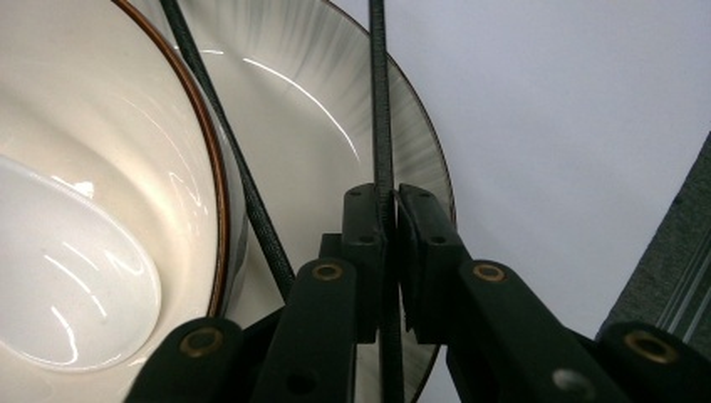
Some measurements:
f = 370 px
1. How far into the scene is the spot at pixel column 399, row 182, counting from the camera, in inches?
3.9 in.
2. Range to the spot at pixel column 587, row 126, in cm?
15.4 cm.
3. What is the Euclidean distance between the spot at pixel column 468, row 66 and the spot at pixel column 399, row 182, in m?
0.082 m.
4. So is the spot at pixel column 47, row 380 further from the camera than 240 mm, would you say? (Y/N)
N.
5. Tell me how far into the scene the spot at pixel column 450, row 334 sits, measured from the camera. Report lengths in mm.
77 mm.
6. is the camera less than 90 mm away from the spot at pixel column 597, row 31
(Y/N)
N.
